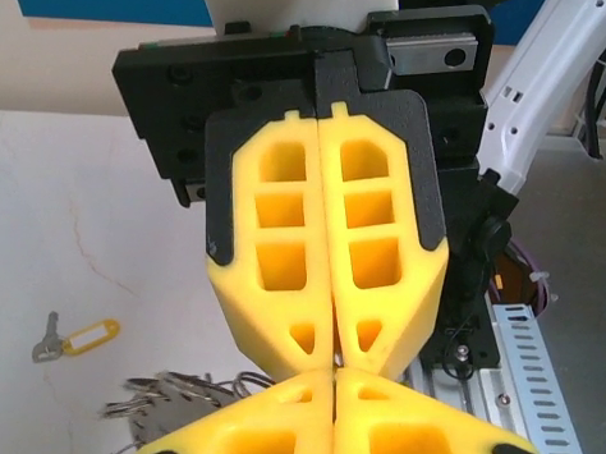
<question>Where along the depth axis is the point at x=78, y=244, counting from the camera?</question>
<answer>21.5in</answer>
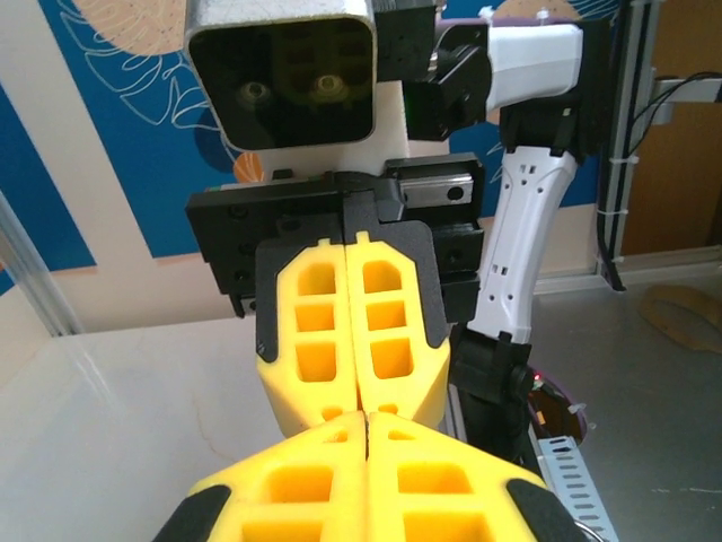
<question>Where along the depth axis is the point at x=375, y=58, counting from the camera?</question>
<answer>4.2in</answer>
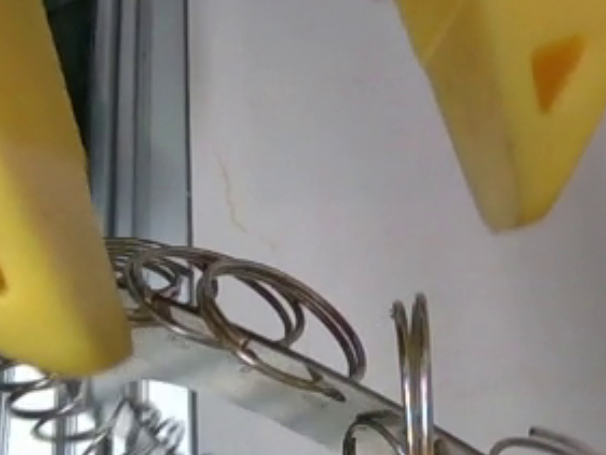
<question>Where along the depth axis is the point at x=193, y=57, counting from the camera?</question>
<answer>20.1in</answer>
